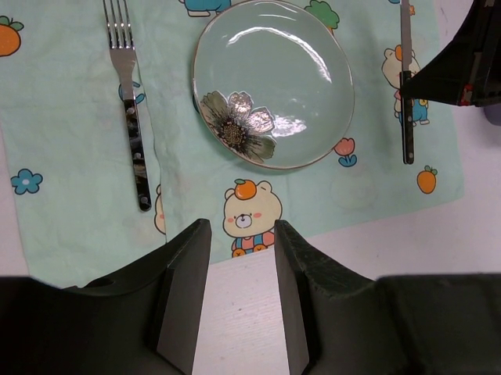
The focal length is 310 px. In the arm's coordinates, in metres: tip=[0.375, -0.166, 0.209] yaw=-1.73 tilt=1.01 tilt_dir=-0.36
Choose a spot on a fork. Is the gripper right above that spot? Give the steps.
Fork: pixel (122, 50)
Spot straight below the gripper: (193, 221)
Gap right in the image ≈ -0.076 m
Gap up in the image ≈ 0.178 m
Image right, in the arm's axes = (cos(yaw), sin(yaw)) = (cos(-1.73), sin(-1.73)) = (-0.159, -0.987)
Image up, in the arm's axes = (-sin(yaw), cos(yaw)) = (0.987, -0.159)
Move = gap right × image right + gap up × image up = -0.076 × (-0.159, -0.987) + 0.178 × (0.987, -0.159) = (0.188, 0.047) m
Goal = tip + move = (0.375, -0.166) + (0.188, 0.047) = (0.563, -0.119) m
Distance to move = √(0.188² + 0.047²) = 0.194 m
Lined up (within 0.02 m)? 0.194 ≥ 0.02, so no
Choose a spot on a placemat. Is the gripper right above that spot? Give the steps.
Placemat: pixel (84, 226)
Spot straight below the gripper: (193, 221)
Gap right in the image ≈ -0.107 m
Gap up in the image ≈ -0.005 m
Image right, in the arm's axes = (cos(yaw), sin(yaw)) = (cos(-1.73), sin(-1.73)) = (-0.159, -0.987)
Image up, in the arm's axes = (-sin(yaw), cos(yaw)) = (0.987, -0.159)
Move = gap right × image right + gap up × image up = -0.107 × (-0.159, -0.987) + (-0.005) × (0.987, -0.159) = (0.012, 0.106) m
Goal = tip + move = (0.375, -0.166) + (0.012, 0.106) = (0.387, -0.060) m
Distance to move = √(0.012² + 0.106²) = 0.107 m
Lined up (within 0.02 m)? 0.107 ≥ 0.02, so no
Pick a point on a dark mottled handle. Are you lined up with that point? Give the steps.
Dark mottled handle: pixel (129, 105)
Spot straight below the gripper: (193, 221)
Gap right in the image ≈ -0.067 m
Gap up in the image ≈ 0.120 m
Image right, in the arm's axes = (cos(yaw), sin(yaw)) = (cos(-1.73), sin(-1.73)) = (-0.159, -0.987)
Image up, in the arm's axes = (-sin(yaw), cos(yaw)) = (0.987, -0.159)
Move = gap right × image right + gap up × image up = -0.067 × (-0.159, -0.987) + 0.120 × (0.987, -0.159) = (0.129, 0.047) m
Goal = tip + move = (0.375, -0.166) + (0.129, 0.047) = (0.504, -0.119) m
Distance to move = √(0.129² + 0.047²) = 0.137 m
Lined up (within 0.02 m)? 0.137 ≥ 0.02, so no
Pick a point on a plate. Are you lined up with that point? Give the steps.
Plate: pixel (274, 93)
Spot straight below the gripper: (193, 221)
Gap right in the image ≈ 0.093 m
Gap up in the image ≈ 0.152 m
Image right, in the arm's axes = (cos(yaw), sin(yaw)) = (cos(-1.73), sin(-1.73)) = (-0.159, -0.987)
Image up, in the arm's axes = (-sin(yaw), cos(yaw)) = (0.987, -0.159)
Move = gap right × image right + gap up × image up = 0.093 × (-0.159, -0.987) + 0.152 × (0.987, -0.159) = (0.135, -0.116) m
Goal = tip + move = (0.375, -0.166) + (0.135, -0.116) = (0.510, -0.282) m
Distance to move = √(0.135² + (-0.116)²) = 0.178 m
Lined up (within 0.02 m)? 0.178 ≥ 0.02, so no
